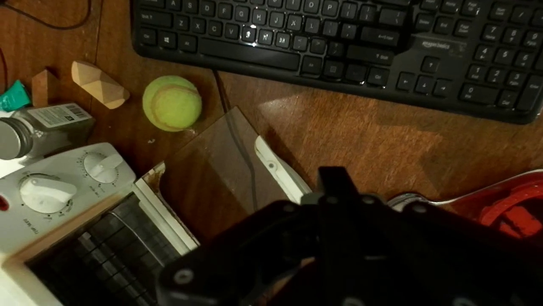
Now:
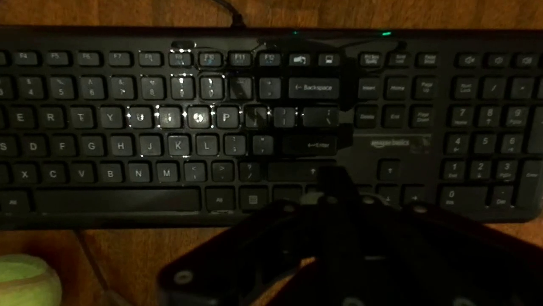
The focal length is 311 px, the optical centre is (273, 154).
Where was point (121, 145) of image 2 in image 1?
[259, 16]
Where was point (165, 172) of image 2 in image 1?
[281, 40]
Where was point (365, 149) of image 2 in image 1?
[417, 47]
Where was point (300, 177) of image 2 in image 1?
[368, 58]
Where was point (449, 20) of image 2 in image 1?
out of view
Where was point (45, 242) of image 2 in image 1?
[193, 77]
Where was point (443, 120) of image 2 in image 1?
[478, 34]
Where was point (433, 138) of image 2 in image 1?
[467, 46]
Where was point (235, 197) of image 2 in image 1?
[321, 66]
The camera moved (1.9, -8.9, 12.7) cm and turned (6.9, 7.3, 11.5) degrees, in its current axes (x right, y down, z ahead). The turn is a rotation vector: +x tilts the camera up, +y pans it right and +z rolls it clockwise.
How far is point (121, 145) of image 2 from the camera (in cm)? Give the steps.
Same point in image 1: (259, 16)
Lens distortion: small
Corrected for the turn = (259, 16) rotated by (-6.9, -7.3, -11.5) degrees = (197, 66)
Parallax in y = 66 - 145 = -79 px
Pixels from centre = 66 - 154 = -88 px
Depth = (focal length * move down - pixels from centre * move ahead) / parallax = (311 * (-8.9) - (-88) * 12.7) / (-79) = (-2767.9 - (-1117.6)) / (-79) = -1650.3 / (-79) = 20.9 cm
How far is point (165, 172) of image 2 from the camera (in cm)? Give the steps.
Same point in image 1: (281, 40)
Lens distortion: small
Corrected for the turn = (281, 40) rotated by (-6.9, -7.3, -11.5) degrees = (223, 84)
Parallax in y = 84 - 172 = -88 px
Pixels from centre = 84 - 154 = -70 px
Depth = (focal length * move down - pixels from centre * move ahead) / parallax = (311 * (-8.9) - (-70) * 12.7) / (-88) = (-2767.9 - (-889)) / (-88) = -1878.9 / (-88) = 21.4 cm
